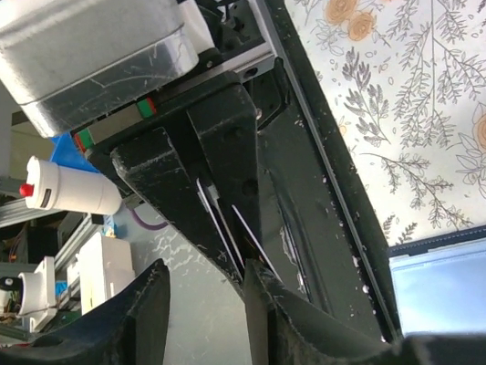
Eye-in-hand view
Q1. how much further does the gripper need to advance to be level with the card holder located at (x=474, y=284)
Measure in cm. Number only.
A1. 5.7

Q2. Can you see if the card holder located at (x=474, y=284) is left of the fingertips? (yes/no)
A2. no

